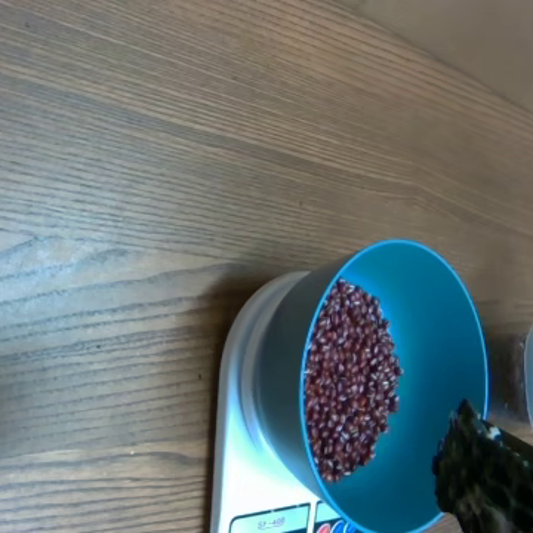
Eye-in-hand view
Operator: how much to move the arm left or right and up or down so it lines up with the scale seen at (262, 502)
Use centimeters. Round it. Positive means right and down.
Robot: (3, 20)
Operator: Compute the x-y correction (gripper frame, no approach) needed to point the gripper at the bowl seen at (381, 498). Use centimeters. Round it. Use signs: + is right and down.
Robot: (10, 19)
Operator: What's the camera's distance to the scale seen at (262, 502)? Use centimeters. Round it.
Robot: 31
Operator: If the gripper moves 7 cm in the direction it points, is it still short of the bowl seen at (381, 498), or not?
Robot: yes
